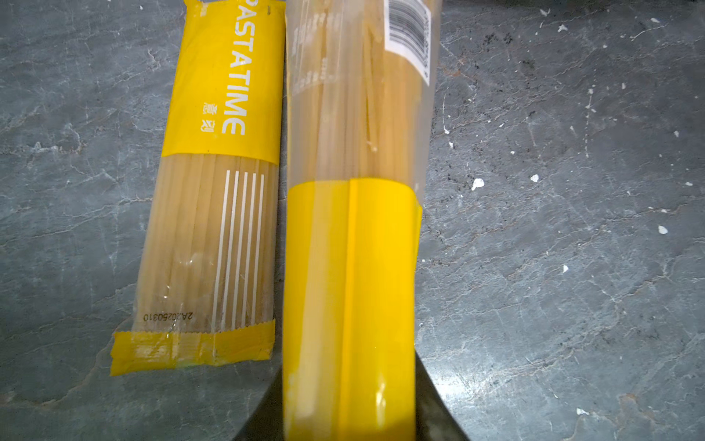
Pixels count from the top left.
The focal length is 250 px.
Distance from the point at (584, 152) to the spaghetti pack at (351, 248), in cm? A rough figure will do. 27
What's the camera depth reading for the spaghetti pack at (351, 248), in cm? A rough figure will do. 6
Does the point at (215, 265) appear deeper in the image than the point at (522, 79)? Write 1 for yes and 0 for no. 0
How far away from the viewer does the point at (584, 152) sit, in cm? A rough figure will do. 22
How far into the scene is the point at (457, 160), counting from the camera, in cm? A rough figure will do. 21
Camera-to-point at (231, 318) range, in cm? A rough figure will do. 15
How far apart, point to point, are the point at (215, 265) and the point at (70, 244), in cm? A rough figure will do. 12
